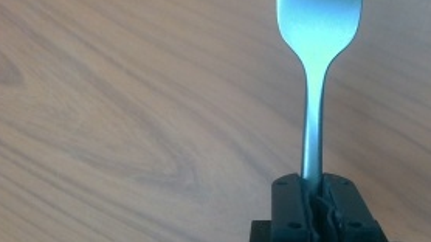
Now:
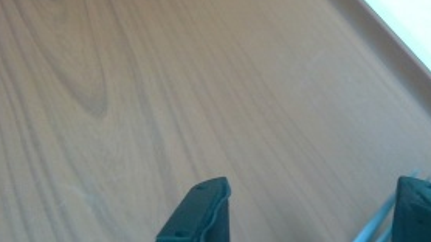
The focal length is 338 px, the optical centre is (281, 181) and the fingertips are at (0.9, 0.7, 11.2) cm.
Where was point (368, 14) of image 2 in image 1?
out of view
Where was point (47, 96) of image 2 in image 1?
out of view
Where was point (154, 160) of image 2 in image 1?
[93, 89]
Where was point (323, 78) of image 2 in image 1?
out of view
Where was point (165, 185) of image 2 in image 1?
[118, 103]
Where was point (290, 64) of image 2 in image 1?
out of view
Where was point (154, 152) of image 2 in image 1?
[87, 82]
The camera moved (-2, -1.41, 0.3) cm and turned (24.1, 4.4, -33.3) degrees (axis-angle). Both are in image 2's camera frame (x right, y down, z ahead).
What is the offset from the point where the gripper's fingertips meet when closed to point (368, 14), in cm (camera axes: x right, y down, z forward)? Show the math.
In image 1: out of view, so can't triangulate
Estimated depth ≈ 18.1 cm
Right of the camera = (x − centre x) × depth / focal length = (368 − 281) × 18.1 / 338 = 4.7 cm
Down from the camera = (y − centre y) × depth / focal length = (14 − 181) × 18.1 / 338 = -8.9 cm
Offset = (right, down, depth) − fingertips = (4.7, -8.9, 18.1) − (0.9, 0.7, 11.2) = (3.8, -9.6, 6.9) cm
Between the fingers? no
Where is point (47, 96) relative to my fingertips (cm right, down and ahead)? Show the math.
In image 1: out of view, so can't triangulate
Estimated depth ≈ 18.3 cm
Right of the camera = (x − centre x) × depth / focal length = (47 − 281) × 18.3 / 338 = -12.7 cm
Down from the camera = (y − centre y) × depth / focal length = (96 − 181) × 18.3 / 338 = -4.6 cm
Offset = (right, down, depth) − fingertips = (-12.7, -4.6, 18.3) − (0.9, 0.7, 11.2) = (-13.6, -5.3, 7.1) cm
Between the fingers? no
